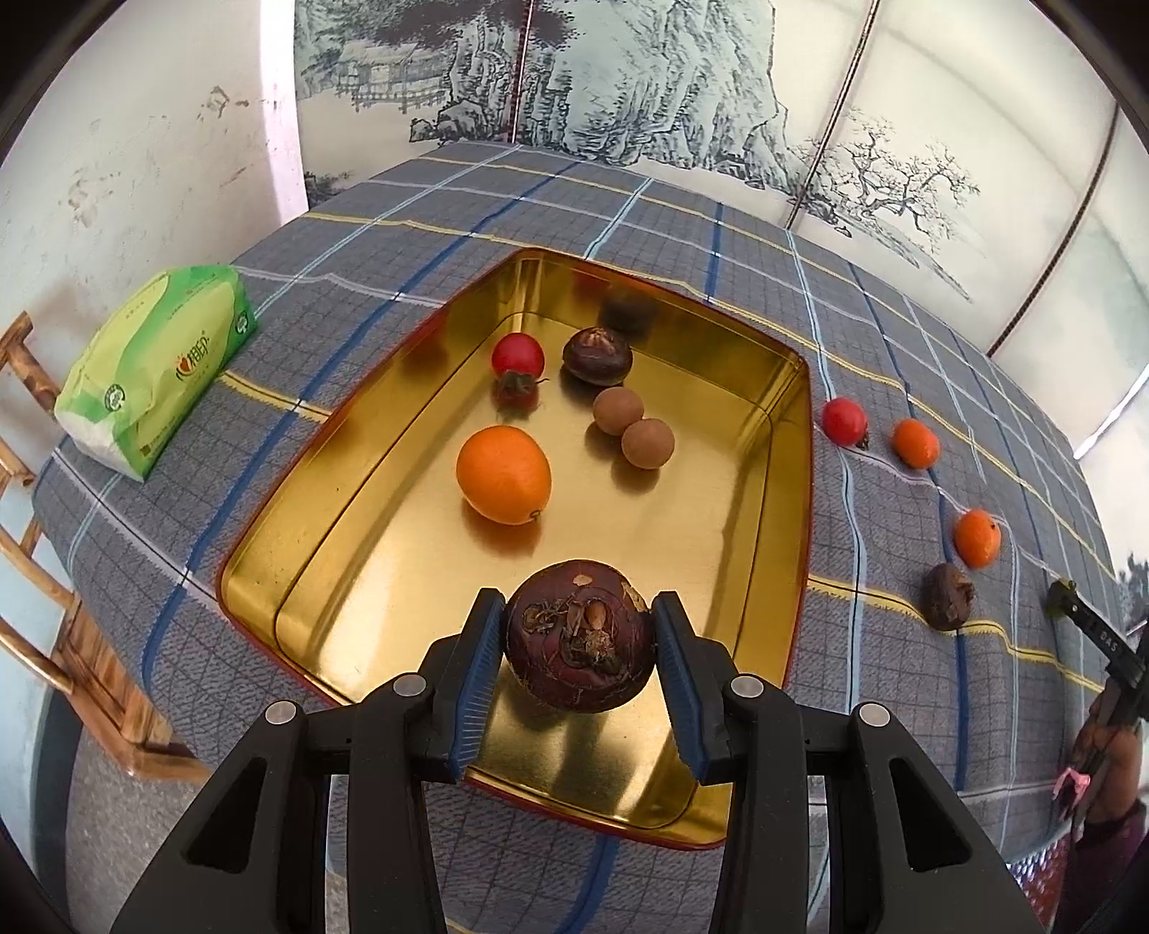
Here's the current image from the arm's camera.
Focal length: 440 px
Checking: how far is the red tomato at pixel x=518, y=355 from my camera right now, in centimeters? About 21 cm
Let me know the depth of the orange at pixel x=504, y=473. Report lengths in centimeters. About 16 cm
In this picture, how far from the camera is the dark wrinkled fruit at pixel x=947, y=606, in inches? About 7 in
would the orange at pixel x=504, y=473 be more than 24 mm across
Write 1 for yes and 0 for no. 1
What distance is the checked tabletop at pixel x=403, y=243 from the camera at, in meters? About 0.30 m
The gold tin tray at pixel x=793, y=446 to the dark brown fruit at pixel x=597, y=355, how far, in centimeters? About 11 cm
